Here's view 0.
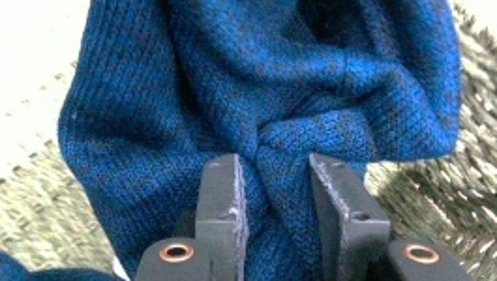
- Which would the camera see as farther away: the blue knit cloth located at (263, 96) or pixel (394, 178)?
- pixel (394, 178)
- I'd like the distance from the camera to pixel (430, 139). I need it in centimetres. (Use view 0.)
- about 9.7 cm
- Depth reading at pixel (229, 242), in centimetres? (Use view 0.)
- about 7.6 cm
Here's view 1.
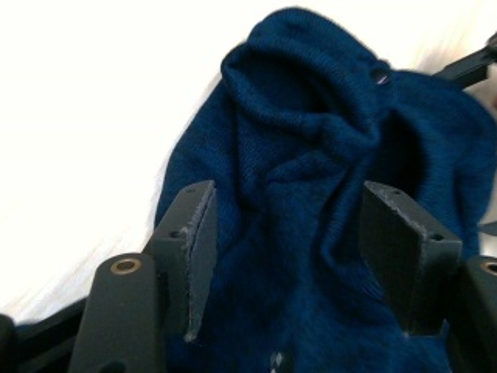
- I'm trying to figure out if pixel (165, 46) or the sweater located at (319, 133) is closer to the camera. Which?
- the sweater located at (319, 133)
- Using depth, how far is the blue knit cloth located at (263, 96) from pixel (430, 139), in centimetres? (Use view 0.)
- about 4.1 cm
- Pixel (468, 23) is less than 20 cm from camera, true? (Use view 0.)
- yes
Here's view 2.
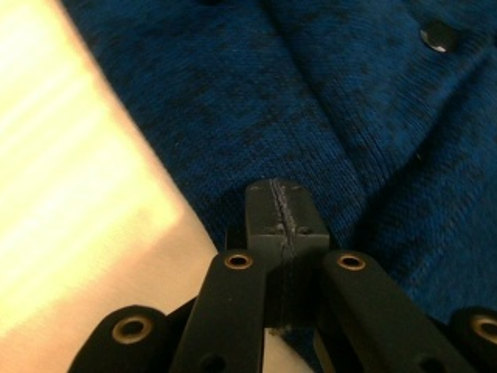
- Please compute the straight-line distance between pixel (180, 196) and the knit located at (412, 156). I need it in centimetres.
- about 7.2 cm
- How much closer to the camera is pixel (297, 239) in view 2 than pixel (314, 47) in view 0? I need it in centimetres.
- 2.8 cm
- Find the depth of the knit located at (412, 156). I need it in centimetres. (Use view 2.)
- about 10.0 cm
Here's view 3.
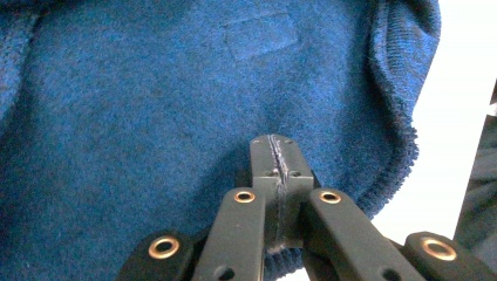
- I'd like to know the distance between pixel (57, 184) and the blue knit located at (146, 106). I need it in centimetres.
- about 4.3 cm
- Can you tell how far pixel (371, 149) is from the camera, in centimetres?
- about 11.7 cm
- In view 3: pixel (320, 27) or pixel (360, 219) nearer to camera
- pixel (360, 219)
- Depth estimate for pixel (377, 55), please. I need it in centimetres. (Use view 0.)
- about 10.2 cm
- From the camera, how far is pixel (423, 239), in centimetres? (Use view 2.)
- about 9.2 cm
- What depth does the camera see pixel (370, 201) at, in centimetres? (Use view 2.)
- about 9.7 cm
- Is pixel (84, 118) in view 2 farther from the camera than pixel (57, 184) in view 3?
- yes
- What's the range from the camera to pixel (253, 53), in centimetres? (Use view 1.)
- about 18.7 cm
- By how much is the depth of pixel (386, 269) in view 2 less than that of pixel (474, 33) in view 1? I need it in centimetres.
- 16.3 cm
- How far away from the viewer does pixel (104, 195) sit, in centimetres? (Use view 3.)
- about 9.5 cm
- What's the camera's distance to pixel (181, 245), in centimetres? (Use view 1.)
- about 7.3 cm
